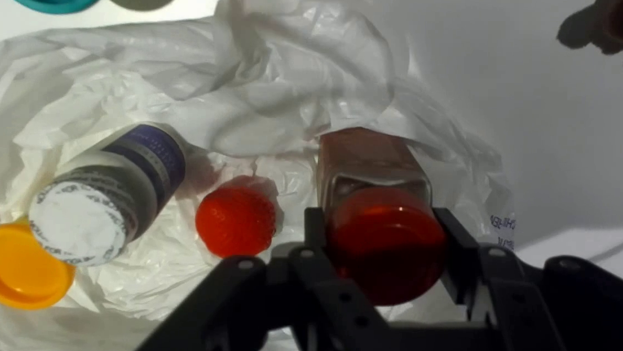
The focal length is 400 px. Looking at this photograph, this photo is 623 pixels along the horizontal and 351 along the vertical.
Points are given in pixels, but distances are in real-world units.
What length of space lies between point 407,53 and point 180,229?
173mm

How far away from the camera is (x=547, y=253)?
0.910 feet

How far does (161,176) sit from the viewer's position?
0.654 ft

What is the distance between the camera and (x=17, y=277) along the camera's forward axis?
0.707 feet

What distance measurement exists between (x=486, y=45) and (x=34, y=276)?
273mm

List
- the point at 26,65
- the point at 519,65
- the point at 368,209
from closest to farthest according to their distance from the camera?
the point at 368,209, the point at 26,65, the point at 519,65

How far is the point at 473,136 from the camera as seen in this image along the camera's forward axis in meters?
0.241

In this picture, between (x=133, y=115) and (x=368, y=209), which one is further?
(x=133, y=115)

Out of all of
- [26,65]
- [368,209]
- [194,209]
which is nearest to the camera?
[368,209]

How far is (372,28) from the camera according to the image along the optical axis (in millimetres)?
212

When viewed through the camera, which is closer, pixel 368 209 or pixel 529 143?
pixel 368 209

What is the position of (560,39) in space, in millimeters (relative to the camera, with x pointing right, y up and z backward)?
(133, 73, -220)

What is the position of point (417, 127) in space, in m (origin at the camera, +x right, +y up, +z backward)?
(0.059, 0.027, -0.228)

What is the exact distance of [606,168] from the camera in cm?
25.2

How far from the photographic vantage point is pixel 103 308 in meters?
0.273

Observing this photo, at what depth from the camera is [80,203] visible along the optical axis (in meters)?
0.160

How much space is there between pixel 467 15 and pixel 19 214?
0.279 metres

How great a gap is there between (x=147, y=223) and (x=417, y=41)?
16.6 centimetres

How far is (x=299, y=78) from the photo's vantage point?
0.708 feet

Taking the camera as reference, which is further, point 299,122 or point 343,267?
point 299,122

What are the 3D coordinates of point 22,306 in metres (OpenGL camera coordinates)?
(-0.156, -0.071, -0.216)

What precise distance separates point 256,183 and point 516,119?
0.156 m

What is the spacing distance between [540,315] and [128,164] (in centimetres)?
16.4
